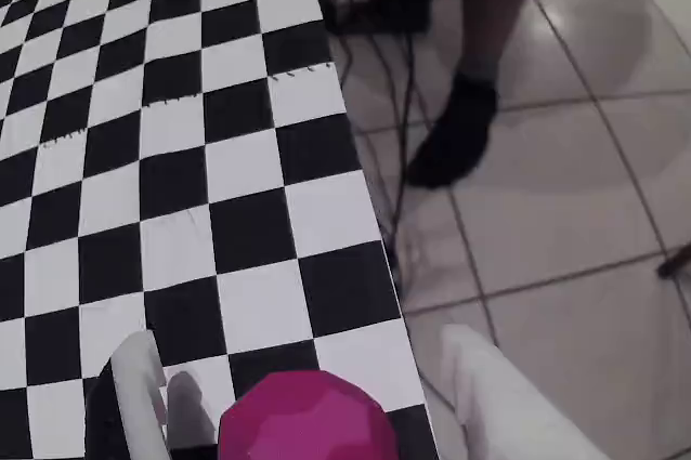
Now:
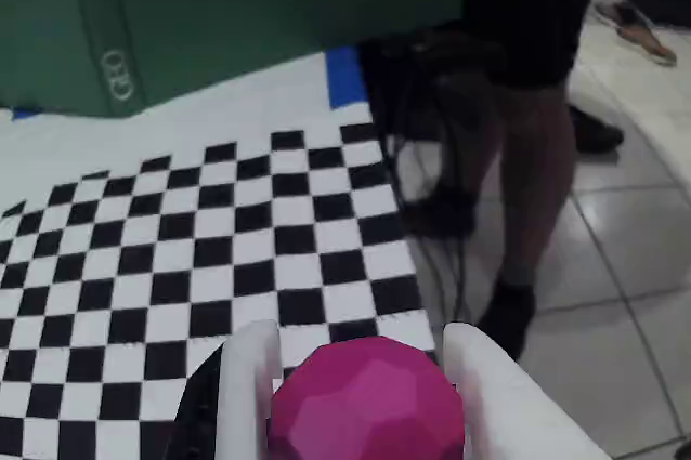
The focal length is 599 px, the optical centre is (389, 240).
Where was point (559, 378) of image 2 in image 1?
[527, 177]
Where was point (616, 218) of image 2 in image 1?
[581, 17]
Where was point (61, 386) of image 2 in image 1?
out of view
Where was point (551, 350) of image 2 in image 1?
[517, 147]
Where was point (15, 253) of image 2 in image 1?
out of view
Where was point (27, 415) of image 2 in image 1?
out of view
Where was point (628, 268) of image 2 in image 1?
[596, 68]
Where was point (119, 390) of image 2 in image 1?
out of view
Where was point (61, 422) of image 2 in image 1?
out of view
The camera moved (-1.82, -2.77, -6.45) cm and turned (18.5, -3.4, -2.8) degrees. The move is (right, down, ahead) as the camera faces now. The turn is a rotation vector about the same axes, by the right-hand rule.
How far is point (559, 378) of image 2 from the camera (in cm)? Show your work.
Same point in image 1: (527, 177)
Lens distortion: too large to triangulate
Depth ≈ 100.9 cm
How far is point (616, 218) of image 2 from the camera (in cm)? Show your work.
Same point in image 1: (581, 17)
Lens distortion: too large to triangulate
Depth ≈ 131.7 cm
